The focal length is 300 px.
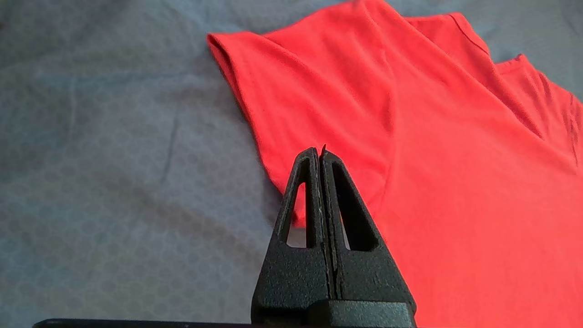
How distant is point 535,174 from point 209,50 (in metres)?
0.396

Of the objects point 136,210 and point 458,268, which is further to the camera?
point 458,268

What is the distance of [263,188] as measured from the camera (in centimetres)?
18.9

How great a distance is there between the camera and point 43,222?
13.9 centimetres

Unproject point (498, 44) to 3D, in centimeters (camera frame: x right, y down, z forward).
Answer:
(26.0, -15.5, 37.0)

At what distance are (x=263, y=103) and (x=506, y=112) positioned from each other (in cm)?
29.5

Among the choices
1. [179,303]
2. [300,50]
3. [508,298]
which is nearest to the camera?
[179,303]

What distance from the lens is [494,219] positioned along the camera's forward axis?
313 millimetres

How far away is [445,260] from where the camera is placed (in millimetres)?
260

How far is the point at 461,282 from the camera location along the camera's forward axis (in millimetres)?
267

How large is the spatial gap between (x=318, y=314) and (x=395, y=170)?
19.4 centimetres

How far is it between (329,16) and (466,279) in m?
0.262

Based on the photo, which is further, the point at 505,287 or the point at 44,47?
the point at 505,287

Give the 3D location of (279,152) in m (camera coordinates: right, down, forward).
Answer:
(-0.008, -0.010, 0.198)

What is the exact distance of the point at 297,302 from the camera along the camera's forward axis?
0.069 m

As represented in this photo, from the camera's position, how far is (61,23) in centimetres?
15.9

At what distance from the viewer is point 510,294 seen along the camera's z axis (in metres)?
0.306

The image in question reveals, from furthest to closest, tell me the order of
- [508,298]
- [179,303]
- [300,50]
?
[508,298] > [300,50] > [179,303]

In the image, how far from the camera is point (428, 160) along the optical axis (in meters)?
0.274

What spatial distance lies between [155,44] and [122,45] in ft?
0.055

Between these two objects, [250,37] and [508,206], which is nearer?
[250,37]

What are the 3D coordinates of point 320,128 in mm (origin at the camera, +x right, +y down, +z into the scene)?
(21, -28, 212)
